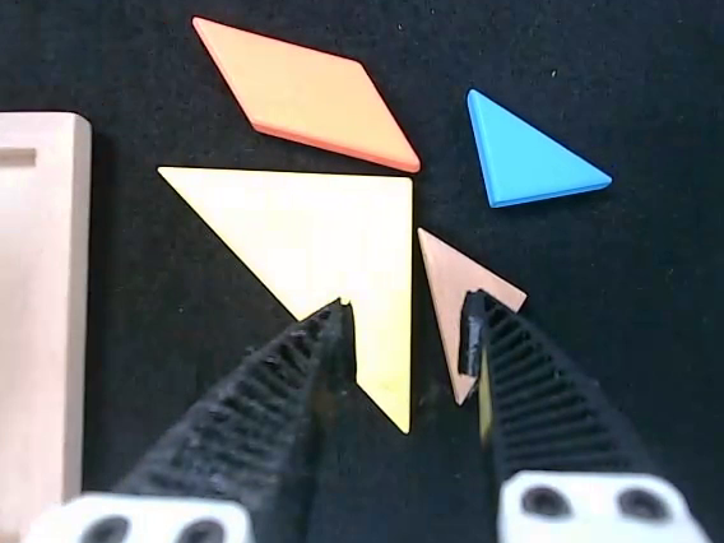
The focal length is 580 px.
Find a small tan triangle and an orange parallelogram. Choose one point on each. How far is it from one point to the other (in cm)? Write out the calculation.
Small tan triangle: at (453, 279), depth ≈ 15.9 cm
Orange parallelogram: at (307, 94), depth ≈ 16.5 cm
Difference across the image ≈ 6.6 cm
Depth difference = 16.5 − 15.9 = 0.6 cm
Total distance = √(difference across the image² + depth difference²) = √(6.6² + 0.6²) = 6.6 cm
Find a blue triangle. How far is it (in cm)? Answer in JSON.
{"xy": [523, 153], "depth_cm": 16.3}
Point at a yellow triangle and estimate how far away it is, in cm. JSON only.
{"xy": [320, 236], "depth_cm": 15.9}
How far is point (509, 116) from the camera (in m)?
0.165
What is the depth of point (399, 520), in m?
0.155
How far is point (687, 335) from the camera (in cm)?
16.7
